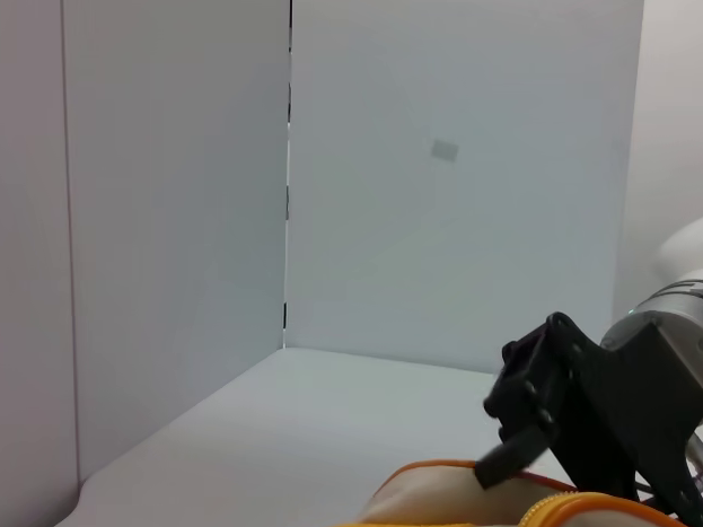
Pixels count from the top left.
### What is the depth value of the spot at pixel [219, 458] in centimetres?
approximately 59.7 cm

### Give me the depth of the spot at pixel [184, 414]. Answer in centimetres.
approximately 68.7 cm

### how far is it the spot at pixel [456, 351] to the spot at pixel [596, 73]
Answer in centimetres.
approximately 35.9 cm

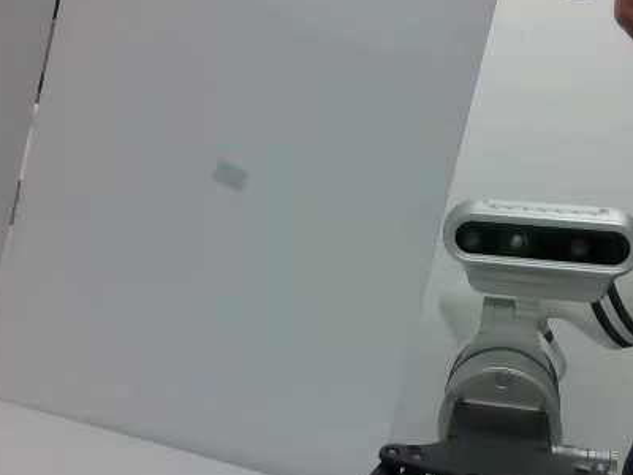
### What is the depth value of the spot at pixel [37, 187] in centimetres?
approximately 93.8 cm

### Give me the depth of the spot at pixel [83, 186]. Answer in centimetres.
approximately 93.3 cm

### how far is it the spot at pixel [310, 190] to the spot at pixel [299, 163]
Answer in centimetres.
approximately 2.7 cm

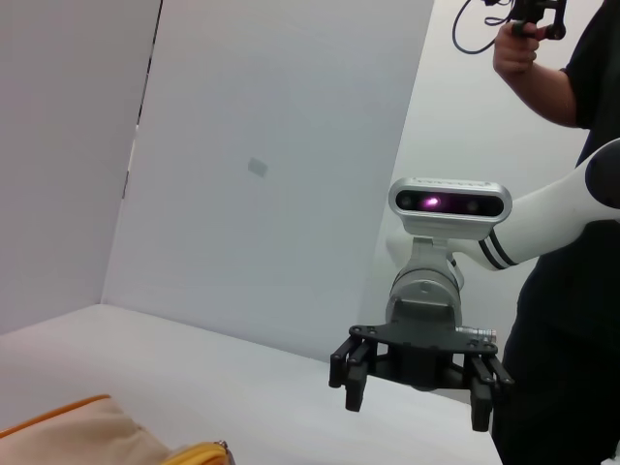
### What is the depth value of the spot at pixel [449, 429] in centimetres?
approximately 73.5 cm

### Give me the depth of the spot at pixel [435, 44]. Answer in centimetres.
approximately 183.7 cm

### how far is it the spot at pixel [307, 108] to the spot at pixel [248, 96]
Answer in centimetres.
approximately 9.4 cm

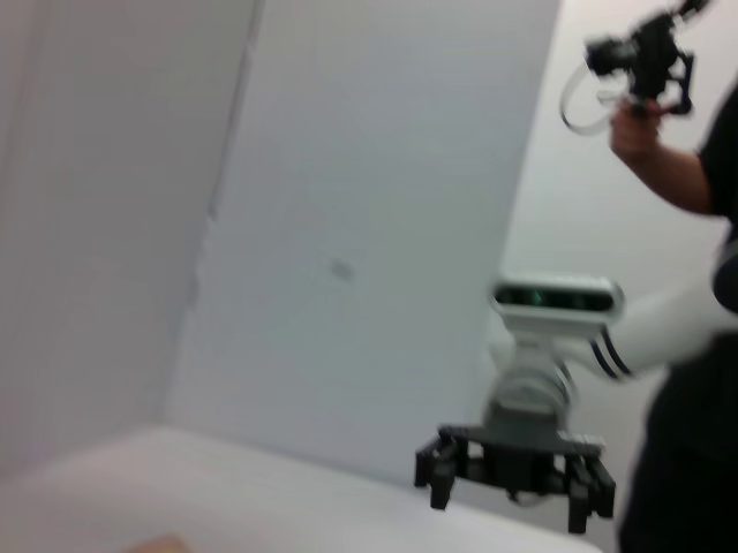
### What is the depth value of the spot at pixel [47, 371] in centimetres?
approximately 71.5 cm

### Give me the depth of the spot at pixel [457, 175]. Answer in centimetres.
approximately 92.4 cm

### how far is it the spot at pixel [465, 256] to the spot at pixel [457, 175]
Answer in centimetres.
approximately 10.7 cm

